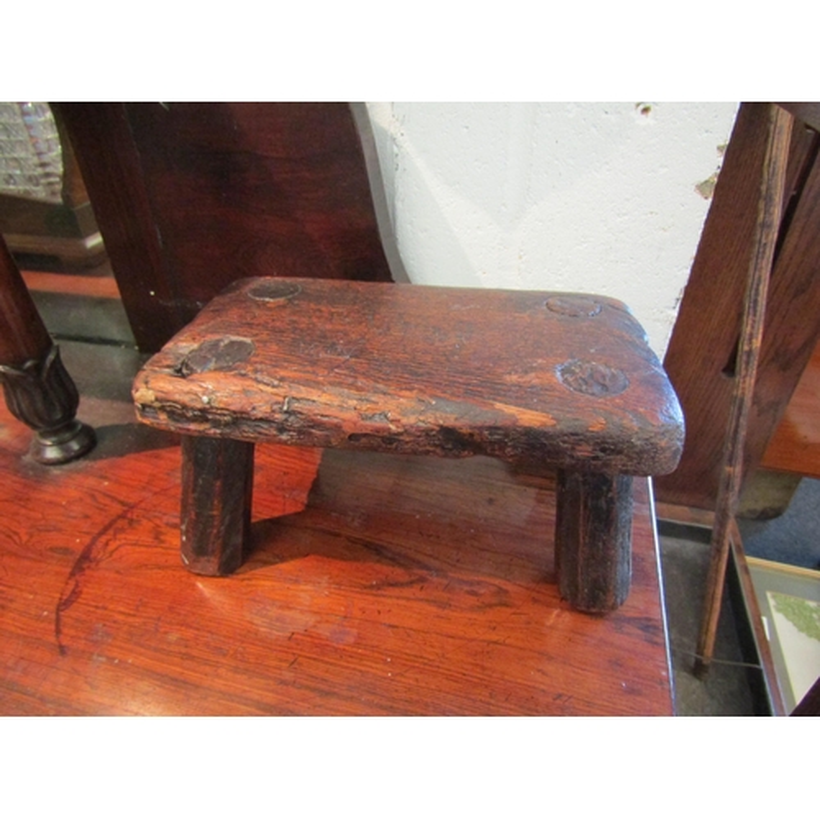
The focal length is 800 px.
Operator: Where along the depth axis is the stool leg at (215, 504), counting from the camera (m)? Answer in a sentence.
Robot: In camera coordinates, the stool leg at (215, 504) has a depth of 0.459 m.
Operator: Is the spot at pixel (587, 215) nearer to the point the photo was taken from than the spot at pixel (215, 368)?
Robot: no
Operator: In terms of distance to the camera, which is greater: the small oak stool at (420, 402) or the spot at pixel (614, 263)? Answer in a sentence.
Robot: As for the small oak stool at (420, 402) and the spot at pixel (614, 263), the farther away is the spot at pixel (614, 263).
